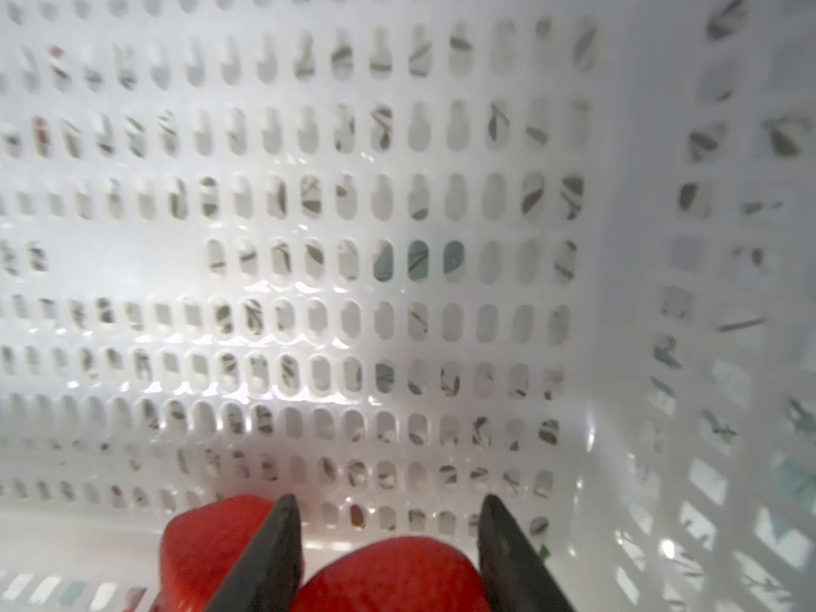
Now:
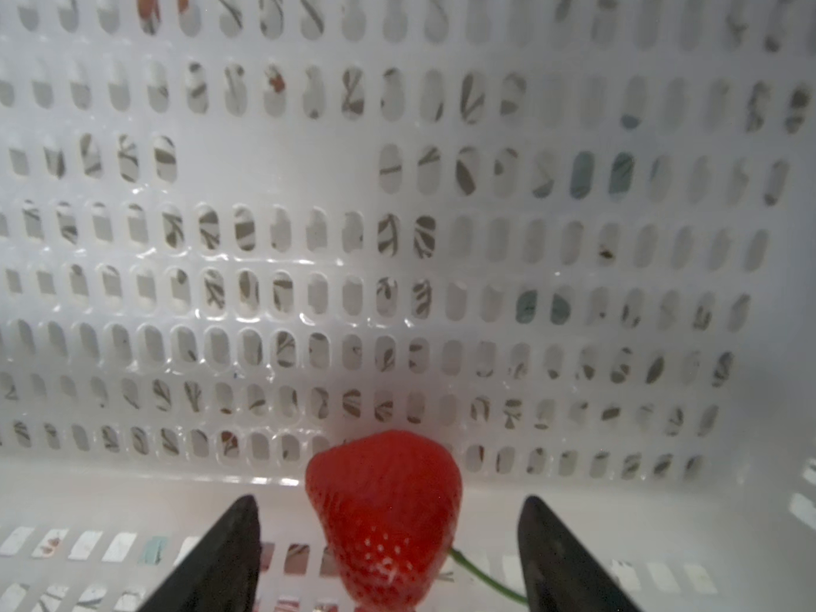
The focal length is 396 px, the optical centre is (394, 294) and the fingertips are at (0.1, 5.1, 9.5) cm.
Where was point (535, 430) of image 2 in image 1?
[380, 489]
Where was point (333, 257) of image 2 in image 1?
[179, 335]
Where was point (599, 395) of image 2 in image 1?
[433, 459]
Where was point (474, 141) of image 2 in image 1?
[284, 236]
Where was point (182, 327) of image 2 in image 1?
[65, 395]
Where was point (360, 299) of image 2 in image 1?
[207, 371]
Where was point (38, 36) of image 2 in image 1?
out of view
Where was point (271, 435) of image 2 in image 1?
[150, 489]
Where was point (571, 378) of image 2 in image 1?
[405, 442]
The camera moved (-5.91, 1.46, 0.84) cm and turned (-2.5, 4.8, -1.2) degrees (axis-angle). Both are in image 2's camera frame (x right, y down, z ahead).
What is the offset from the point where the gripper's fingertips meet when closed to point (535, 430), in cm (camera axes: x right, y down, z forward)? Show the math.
Match in image 1: (380, 489)
Lens distortion: small
Corrected for the turn = (380, 489) rotated by (2.5, -4.8, 1.2) degrees = (343, 469)
Disparity in x = 343 - 535 = -192 px
Pixels from centre = 343 - 394 = -51 px
Depth = (focal length · move right - pixels from centre · move ahead) / disparity = (396 · (-5.91) - (-51) · 0.84) / (-192) = (-2340.36 - (-42.84)) / (-192) = -2297.52 / (-192) = 12.0 cm
Right of the camera ≈ 4.3 cm
Down from the camera ≈ 3.9 cm
Offset = (right, down, depth) - fingertips = (4.3, 3.9, 12.0) - (0.1, 5.1, 9.5) = (4.2, -1.2, 2.5) cm
Between the fingers? no
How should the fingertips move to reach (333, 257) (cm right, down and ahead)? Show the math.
Match in image 1: (179, 335)
Lens distortion: small
Corrected for the turn = (179, 335) rotated by (2.5, -4.8, 1.2) degrees = (134, 314)
Disparity in x = 134 - 333 = -199 px
Pixels from centre = 134 - 394 = -260 px
Depth = (focal length · move right - pixels from centre · move ahead) / disparity = (396 · (-5.91) - (-260) · 0.84) / (-199) = (-2340.36 - (-218.4)) / (-199) = -2121.96 / (-199) = 10.7 cm
Right of the camera = (x - centre x) · depth / focal length = (333 - 394) · 10.7 / 396 = -1.6 cm
Down from the camera = (y - centre y) · depth / focal length = (257 - 294) · 10.7 / 396 = -1.0 cm
Offset = (right, down, depth) - fingertips = (-1.6, -1.0, 10.7) - (0.1, 5.1, 9.5) = (-1.7, -6.1, 1.2) cm
Between the fingers? no
